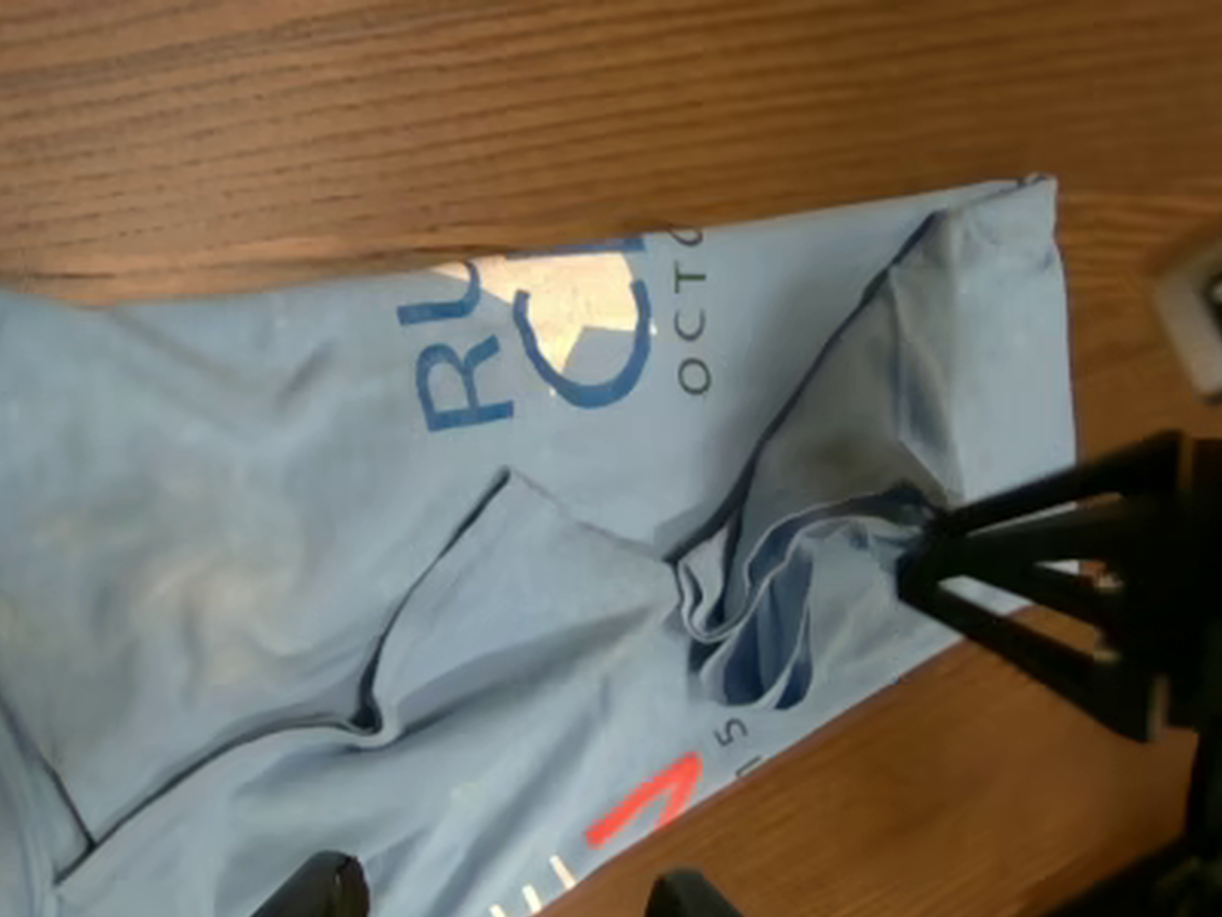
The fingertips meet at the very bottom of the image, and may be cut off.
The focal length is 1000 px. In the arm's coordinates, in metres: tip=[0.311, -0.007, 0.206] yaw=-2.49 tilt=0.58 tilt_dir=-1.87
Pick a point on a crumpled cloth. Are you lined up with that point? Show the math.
Crumpled cloth: pixel (768, 597)
Going straight down, the gripper lands at: (152, 577)
Offset right in the picture: about 0.216 m
Offset up in the picture: about -0.019 m
Picture right, in the arm's axes = (cos(yaw), sin(yaw)) = (cos(-2.49), sin(-2.49)) = (-0.795, -0.606)
Picture up, in the arm's axes = (-sin(yaw), cos(yaw)) = (0.606, -0.795)
Move = offset right * picture right + offset up * picture up = 0.216 * (-0.795, -0.606) + (-0.019) * (0.606, -0.795) = (-0.183, -0.116) m
Target = tip + move = (0.311, -0.007) + (-0.183, -0.116) = (0.128, -0.123) m
Distance to move = sqrt((-0.183)^2 + (-0.116)^2) = 0.217 m
Lined up (within 0.02 m)? 0.217 >= 0.02, so no
